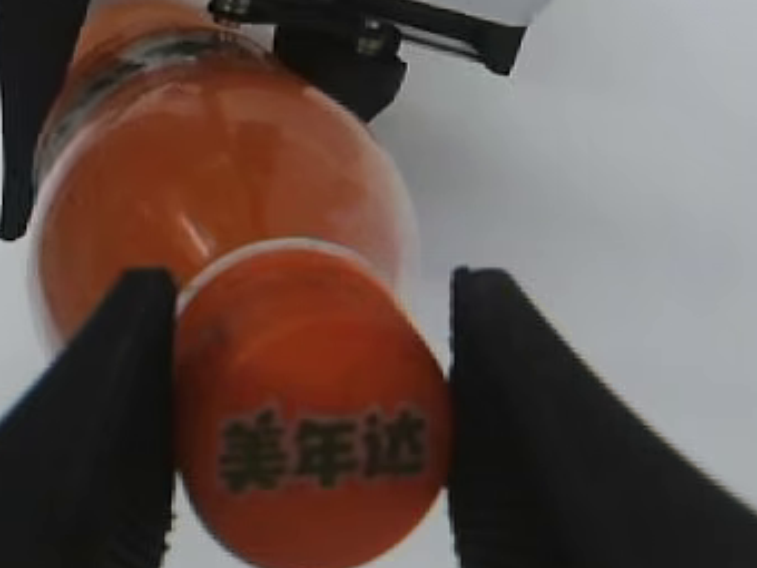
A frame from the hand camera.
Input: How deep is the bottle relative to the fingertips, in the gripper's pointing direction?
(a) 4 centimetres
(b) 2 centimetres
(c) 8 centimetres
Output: (a)
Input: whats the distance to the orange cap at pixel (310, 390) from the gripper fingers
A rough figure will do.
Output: 1 centimetre
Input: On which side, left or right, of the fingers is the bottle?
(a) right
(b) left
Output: (b)
